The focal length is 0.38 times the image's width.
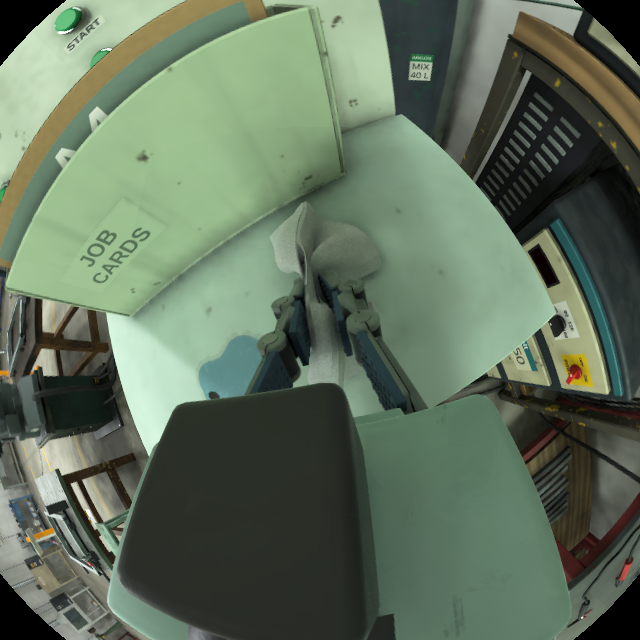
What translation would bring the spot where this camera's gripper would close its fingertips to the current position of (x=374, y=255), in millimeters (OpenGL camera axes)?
(51, 45, -50)

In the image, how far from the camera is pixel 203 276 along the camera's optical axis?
0.880ft

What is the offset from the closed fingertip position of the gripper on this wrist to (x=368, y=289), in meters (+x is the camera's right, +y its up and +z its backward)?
(0.047, 0.014, -0.062)

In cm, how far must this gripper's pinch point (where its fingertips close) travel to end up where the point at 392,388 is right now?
10.5

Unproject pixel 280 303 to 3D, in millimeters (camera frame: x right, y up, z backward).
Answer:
(-24, 10, -150)

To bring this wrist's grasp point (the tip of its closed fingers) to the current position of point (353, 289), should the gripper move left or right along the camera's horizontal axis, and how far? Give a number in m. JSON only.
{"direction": "right", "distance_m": 0.019}

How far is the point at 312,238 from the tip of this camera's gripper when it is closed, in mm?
66

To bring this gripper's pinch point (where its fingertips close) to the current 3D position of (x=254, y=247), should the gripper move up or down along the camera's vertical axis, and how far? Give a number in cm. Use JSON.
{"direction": "up", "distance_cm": 6.6}

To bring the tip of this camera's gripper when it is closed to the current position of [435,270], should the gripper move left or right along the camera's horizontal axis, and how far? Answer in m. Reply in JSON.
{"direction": "right", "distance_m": 0.115}

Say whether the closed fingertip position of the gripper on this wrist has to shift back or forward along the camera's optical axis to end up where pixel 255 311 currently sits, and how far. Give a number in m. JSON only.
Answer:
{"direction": "forward", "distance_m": 0.079}

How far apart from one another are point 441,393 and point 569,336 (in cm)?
36.3

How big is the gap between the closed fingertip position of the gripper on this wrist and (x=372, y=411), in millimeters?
122

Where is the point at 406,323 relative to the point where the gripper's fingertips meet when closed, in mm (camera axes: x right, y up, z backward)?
(82, -18, -52)

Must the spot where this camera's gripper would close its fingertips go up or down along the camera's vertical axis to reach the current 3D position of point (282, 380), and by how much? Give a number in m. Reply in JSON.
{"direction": "down", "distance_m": 0.044}

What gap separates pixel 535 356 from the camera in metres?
0.423

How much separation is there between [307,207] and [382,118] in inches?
8.65

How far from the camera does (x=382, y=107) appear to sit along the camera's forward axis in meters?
0.242

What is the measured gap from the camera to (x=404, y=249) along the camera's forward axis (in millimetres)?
233

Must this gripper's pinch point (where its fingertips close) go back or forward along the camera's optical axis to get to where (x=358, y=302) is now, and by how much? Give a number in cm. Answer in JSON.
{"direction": "back", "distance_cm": 3.2}

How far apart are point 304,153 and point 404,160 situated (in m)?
0.133
